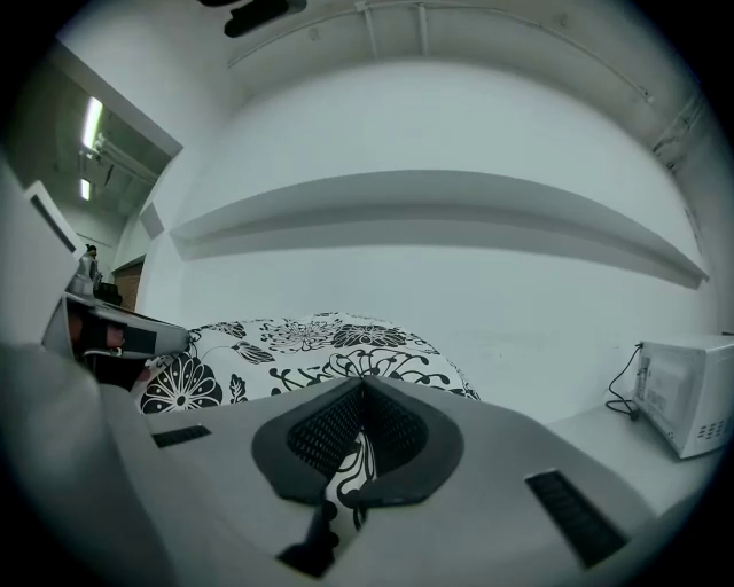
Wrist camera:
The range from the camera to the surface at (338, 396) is 0.076 metres.
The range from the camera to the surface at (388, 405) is 0.074 metres.
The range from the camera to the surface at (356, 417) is 0.088 metres.
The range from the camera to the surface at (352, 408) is 0.084 metres.
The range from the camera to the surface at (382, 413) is 0.078 metres.
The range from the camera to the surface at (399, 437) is 0.065 metres.
